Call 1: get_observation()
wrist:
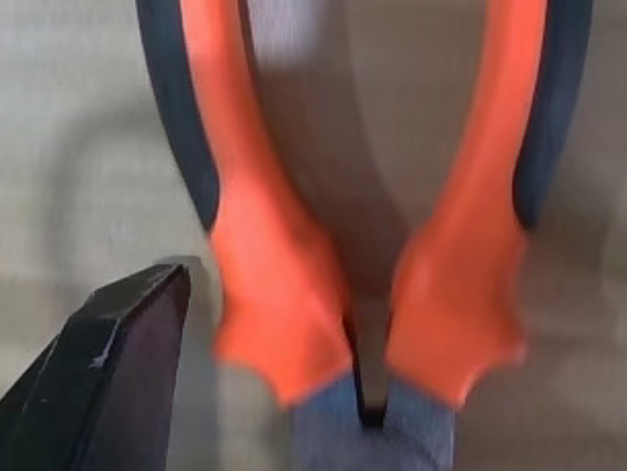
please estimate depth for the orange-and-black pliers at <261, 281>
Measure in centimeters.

12 cm

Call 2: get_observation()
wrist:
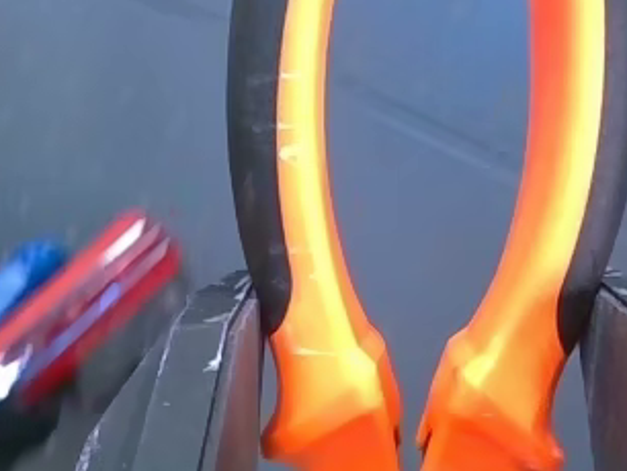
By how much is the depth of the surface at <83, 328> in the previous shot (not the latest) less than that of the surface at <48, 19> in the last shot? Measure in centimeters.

21 cm

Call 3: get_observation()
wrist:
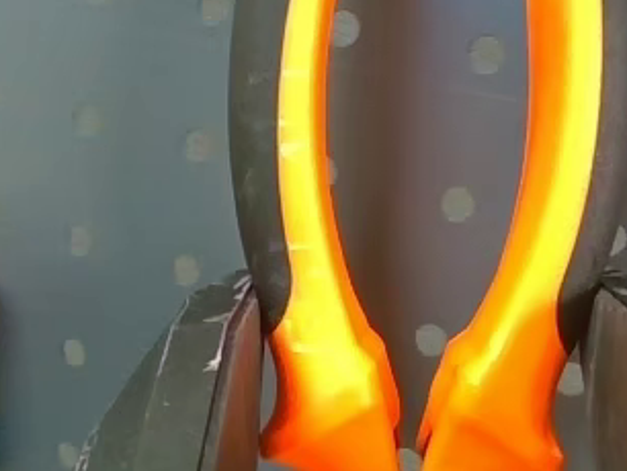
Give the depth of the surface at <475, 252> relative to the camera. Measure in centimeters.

14 cm

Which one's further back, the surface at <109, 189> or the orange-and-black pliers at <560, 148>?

the surface at <109, 189>

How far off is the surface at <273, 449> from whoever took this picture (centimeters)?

12 cm

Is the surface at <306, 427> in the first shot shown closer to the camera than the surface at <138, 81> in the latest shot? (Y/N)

Y

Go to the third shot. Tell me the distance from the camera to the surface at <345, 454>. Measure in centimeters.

12 cm

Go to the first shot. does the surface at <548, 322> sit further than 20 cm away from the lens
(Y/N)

N

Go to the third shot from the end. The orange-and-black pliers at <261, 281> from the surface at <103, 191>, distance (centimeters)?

3 cm

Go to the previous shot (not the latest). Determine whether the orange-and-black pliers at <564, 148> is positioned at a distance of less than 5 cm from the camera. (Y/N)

N

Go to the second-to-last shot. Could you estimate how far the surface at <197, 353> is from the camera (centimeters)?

11 cm

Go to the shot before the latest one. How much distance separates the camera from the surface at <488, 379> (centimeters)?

12 cm

